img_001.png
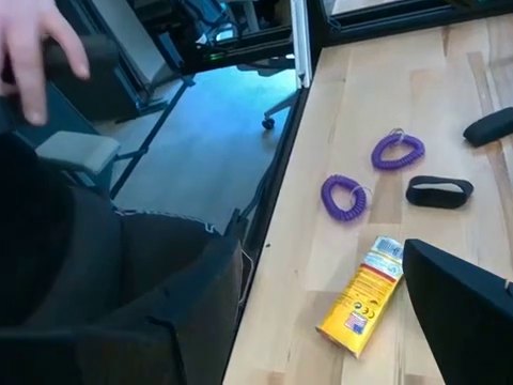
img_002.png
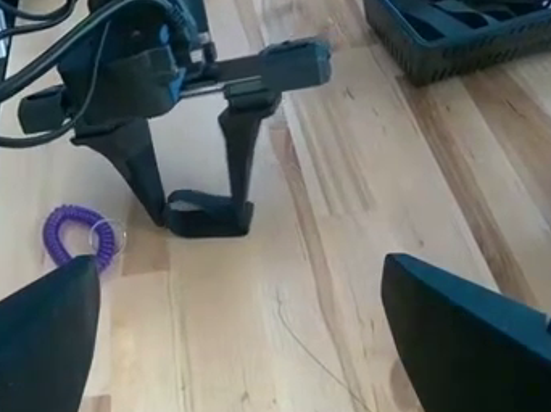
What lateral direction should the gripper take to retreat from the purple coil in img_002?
right
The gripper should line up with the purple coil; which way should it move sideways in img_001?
right
